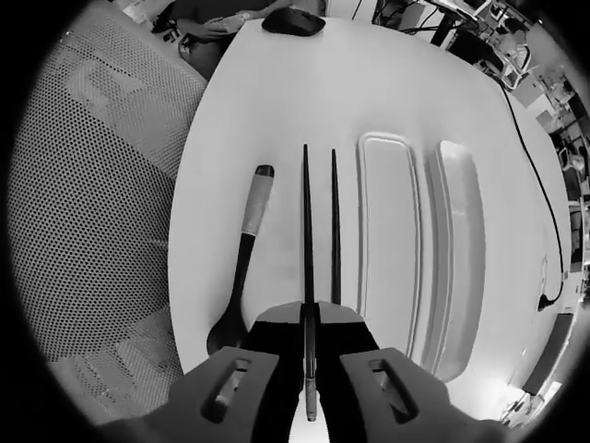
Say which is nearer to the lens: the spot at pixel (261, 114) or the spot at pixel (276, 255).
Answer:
the spot at pixel (276, 255)
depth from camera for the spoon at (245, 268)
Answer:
0.138 meters
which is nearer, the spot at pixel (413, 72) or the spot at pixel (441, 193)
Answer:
the spot at pixel (441, 193)
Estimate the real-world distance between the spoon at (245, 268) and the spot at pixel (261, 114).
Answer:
0.139 meters
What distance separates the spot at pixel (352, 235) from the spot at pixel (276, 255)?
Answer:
0.060 meters
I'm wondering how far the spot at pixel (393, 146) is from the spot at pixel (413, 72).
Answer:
0.159 meters
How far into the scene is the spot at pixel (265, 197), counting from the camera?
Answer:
0.146 meters
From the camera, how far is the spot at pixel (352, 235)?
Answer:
0.146 meters
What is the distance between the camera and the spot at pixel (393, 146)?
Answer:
0.161 meters
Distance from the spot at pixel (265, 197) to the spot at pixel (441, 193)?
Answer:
0.153 meters
